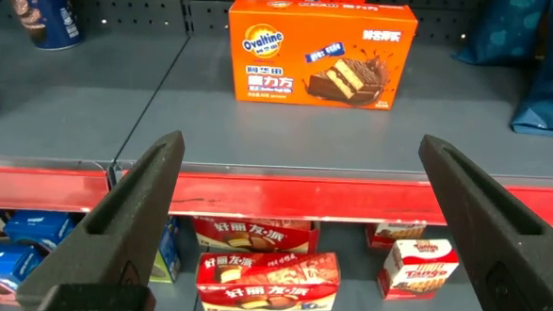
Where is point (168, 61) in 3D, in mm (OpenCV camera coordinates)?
(-147, -128, 430)

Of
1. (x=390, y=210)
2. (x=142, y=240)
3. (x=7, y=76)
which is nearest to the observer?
(x=142, y=240)

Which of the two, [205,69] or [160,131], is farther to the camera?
[205,69]

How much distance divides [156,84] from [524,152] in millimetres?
413

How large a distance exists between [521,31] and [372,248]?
1.568ft

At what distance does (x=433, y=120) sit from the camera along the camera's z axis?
13.77 inches

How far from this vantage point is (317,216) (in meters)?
0.295

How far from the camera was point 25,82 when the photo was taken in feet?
1.267

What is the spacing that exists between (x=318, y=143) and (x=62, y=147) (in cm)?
24.5

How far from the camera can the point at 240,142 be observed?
309mm

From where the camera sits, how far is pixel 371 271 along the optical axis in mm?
650

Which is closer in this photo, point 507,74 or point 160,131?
point 160,131

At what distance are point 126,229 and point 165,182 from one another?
0.029 meters

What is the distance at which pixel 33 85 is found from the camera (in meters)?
0.381

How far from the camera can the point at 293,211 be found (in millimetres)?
293

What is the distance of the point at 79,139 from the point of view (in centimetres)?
30.9

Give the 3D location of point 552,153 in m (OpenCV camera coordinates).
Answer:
(0.281, -0.002, 0.310)
